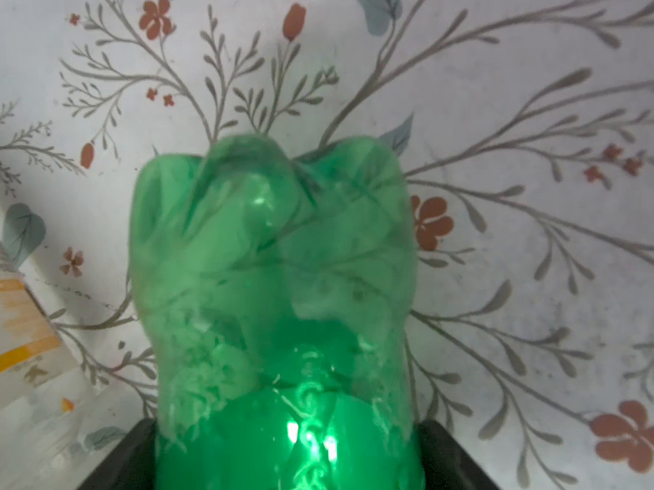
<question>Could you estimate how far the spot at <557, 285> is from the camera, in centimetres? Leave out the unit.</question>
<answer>10.9</answer>
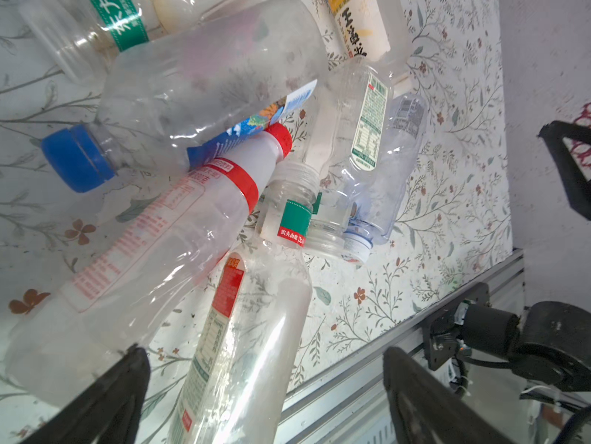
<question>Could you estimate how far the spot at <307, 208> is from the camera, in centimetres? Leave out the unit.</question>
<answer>19.1</answer>
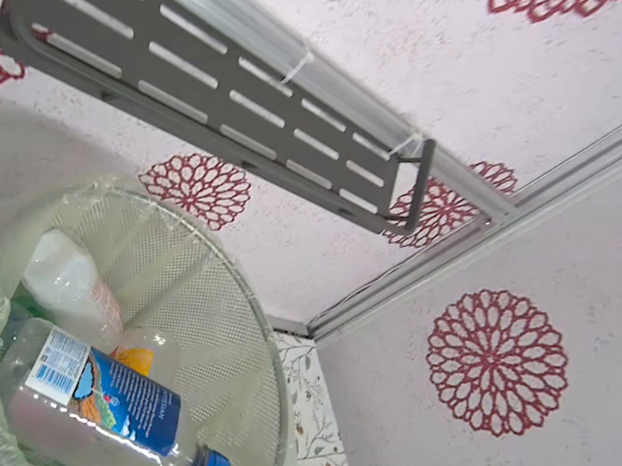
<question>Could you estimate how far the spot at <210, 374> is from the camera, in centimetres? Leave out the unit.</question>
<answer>46.6</answer>
